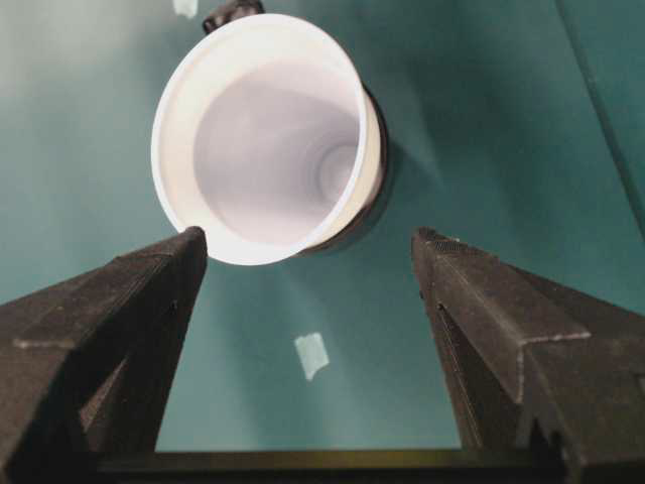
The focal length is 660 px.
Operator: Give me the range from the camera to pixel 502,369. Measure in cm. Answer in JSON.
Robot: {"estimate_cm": 9.3}
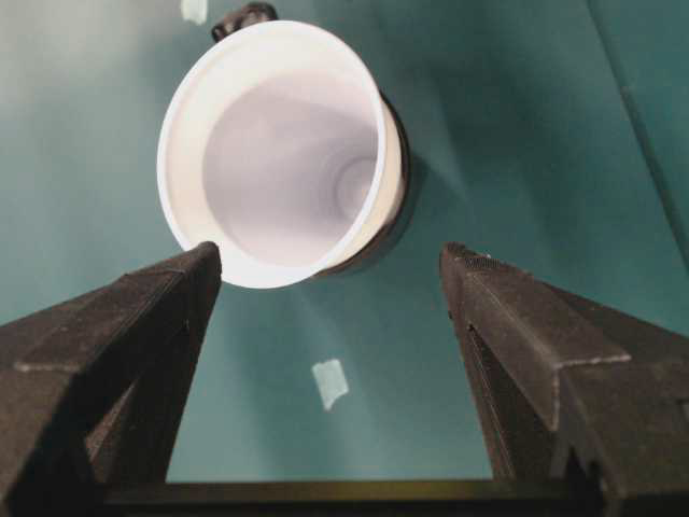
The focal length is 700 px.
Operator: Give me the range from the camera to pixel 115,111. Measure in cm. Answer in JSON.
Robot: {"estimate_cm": 30.9}
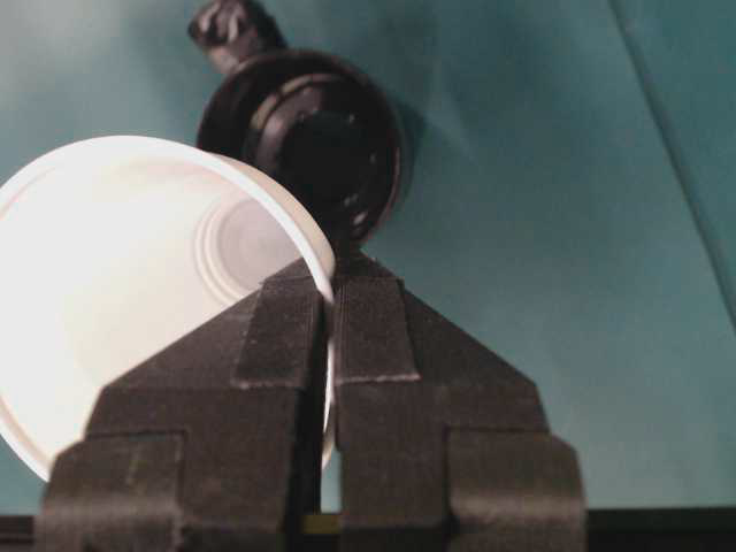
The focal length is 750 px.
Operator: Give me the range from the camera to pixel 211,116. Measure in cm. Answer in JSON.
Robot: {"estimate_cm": 25.4}
